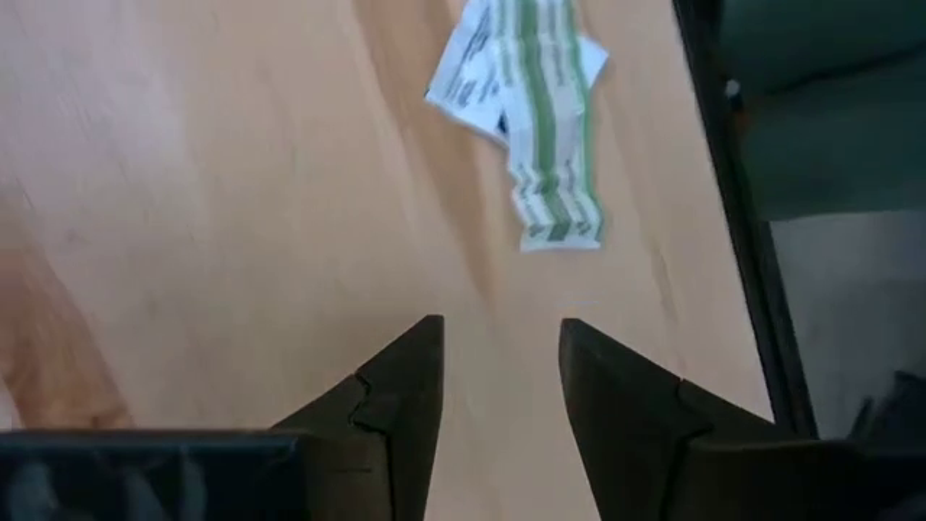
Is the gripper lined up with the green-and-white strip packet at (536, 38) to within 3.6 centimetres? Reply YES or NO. NO.
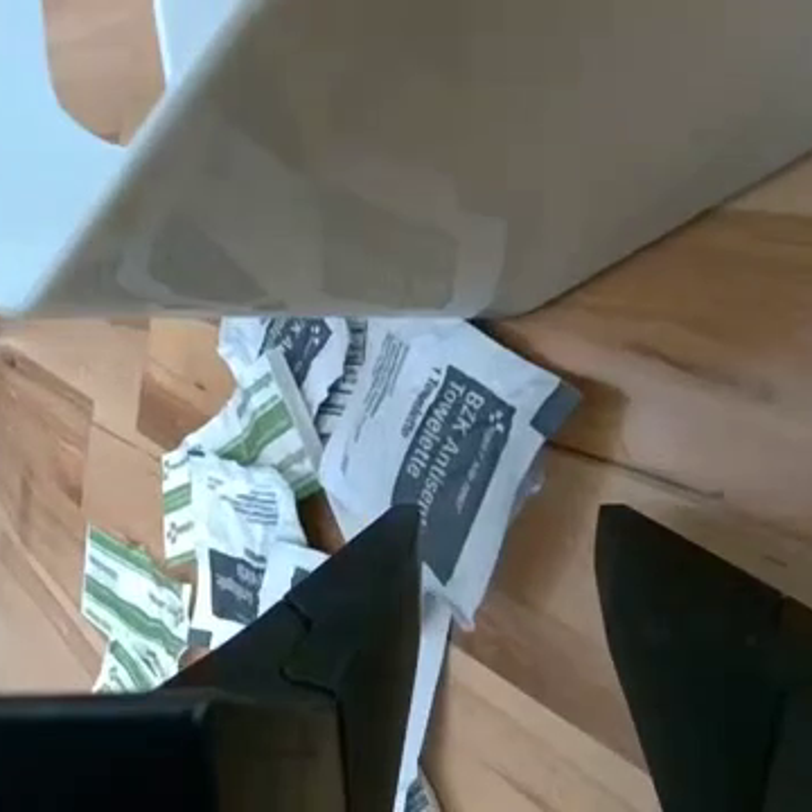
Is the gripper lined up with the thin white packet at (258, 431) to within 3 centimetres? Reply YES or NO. NO.
